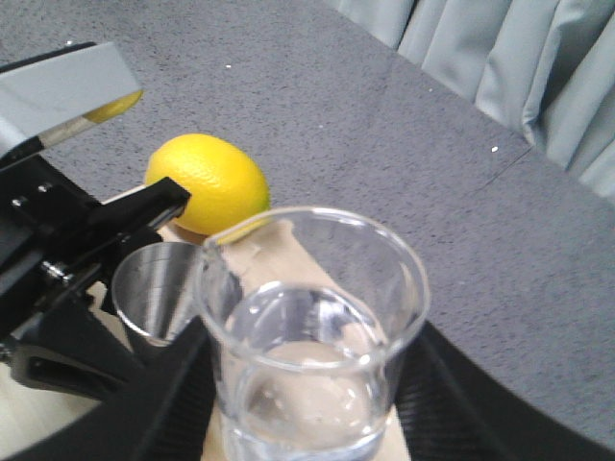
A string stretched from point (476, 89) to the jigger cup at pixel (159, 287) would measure 49.0 centimetres.
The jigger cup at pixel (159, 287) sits 19.0 centimetres from the camera.
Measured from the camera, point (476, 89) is 56.5 centimetres away.
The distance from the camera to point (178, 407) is 8.2 centimetres.
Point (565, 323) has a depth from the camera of 38.2 centimetres.
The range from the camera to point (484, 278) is 39.2 centimetres.
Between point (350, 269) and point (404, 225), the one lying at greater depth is point (404, 225).
